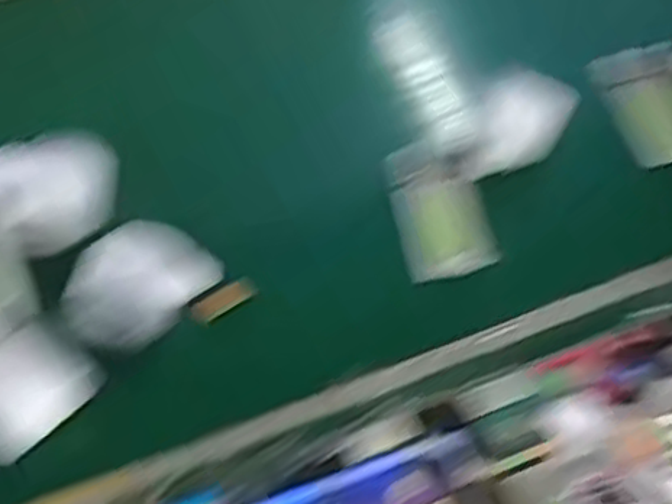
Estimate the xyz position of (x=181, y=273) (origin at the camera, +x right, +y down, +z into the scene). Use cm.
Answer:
(-9.6, 1.3, 55.0)

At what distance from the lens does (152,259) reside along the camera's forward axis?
54.8 centimetres

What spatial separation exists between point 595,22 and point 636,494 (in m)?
0.68

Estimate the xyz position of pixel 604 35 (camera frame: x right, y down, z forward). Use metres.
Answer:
(0.311, -0.250, 1.027)

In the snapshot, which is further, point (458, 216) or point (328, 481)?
point (458, 216)

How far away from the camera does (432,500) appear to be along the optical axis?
531 mm

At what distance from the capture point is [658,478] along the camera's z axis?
0.49m

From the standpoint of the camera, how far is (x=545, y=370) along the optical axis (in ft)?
1.91

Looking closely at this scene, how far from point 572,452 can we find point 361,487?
125 mm

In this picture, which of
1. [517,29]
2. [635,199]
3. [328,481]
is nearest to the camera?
[328,481]

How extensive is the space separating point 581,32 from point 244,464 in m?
0.71

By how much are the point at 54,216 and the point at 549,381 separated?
34.1cm

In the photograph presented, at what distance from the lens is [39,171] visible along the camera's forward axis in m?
0.58

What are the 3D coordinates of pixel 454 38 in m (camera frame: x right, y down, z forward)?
(0.141, -0.256, 1.063)

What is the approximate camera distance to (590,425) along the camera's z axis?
49.4cm

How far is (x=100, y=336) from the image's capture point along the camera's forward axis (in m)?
0.54

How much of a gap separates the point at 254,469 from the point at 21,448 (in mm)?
135

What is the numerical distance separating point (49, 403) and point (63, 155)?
0.554 feet

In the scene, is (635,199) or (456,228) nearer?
(456,228)

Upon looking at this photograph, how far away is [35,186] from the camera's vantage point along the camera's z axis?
1.900ft

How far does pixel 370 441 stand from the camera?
1.791 feet

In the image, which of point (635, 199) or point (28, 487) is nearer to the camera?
point (28, 487)

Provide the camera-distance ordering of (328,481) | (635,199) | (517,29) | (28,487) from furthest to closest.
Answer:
(517,29) > (635,199) > (28,487) > (328,481)
